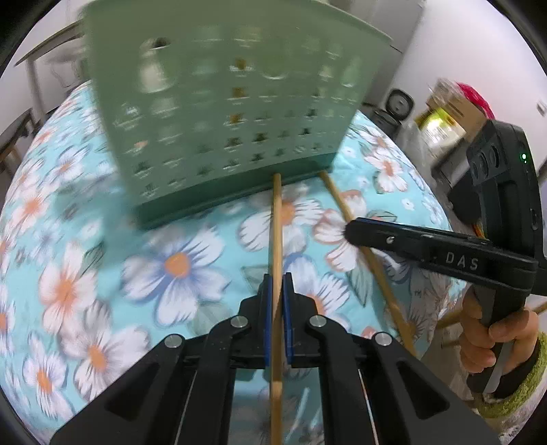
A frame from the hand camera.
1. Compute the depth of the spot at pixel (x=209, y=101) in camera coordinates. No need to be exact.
About 9 centimeters.
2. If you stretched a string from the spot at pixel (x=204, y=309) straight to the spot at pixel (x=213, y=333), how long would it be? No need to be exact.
About 4 centimeters.
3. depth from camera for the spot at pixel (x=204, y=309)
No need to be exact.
About 11 centimeters.
